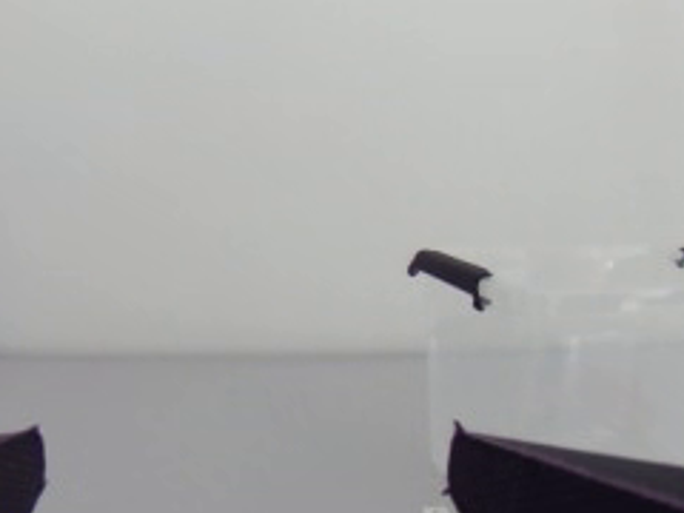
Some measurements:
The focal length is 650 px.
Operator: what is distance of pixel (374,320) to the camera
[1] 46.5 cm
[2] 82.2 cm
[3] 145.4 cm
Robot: 2
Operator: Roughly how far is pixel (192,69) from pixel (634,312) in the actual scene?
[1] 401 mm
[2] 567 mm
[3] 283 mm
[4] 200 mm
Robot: 2
